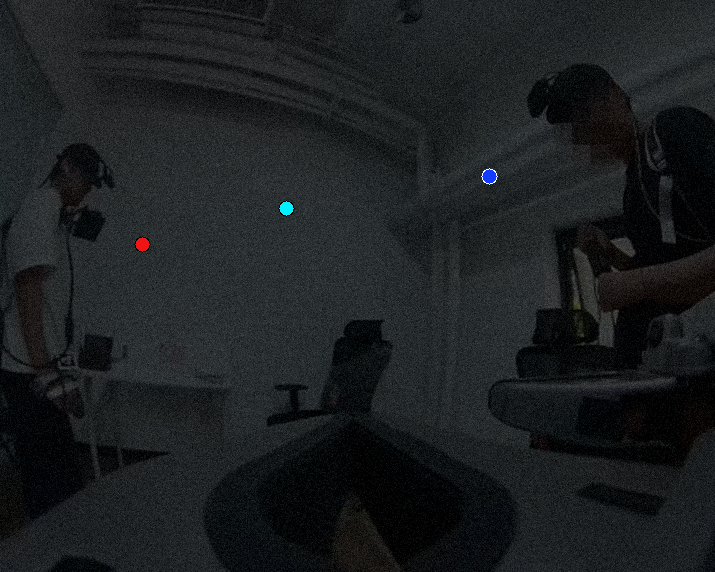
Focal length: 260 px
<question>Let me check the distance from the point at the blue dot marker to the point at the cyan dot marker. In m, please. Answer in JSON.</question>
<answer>{"estimate_m": 1.44}</answer>
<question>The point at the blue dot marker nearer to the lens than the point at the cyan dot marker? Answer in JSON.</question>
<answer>{"estimate": true}</answer>
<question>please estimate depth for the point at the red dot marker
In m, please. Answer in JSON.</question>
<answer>{"estimate_m": 1.41}</answer>
